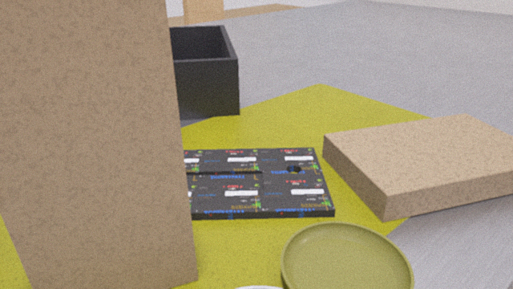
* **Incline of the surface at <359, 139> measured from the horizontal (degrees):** 0
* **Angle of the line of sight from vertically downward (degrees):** 62
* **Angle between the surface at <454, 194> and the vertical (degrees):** 0
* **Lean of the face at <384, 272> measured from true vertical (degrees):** 90
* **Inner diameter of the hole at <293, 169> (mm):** 16
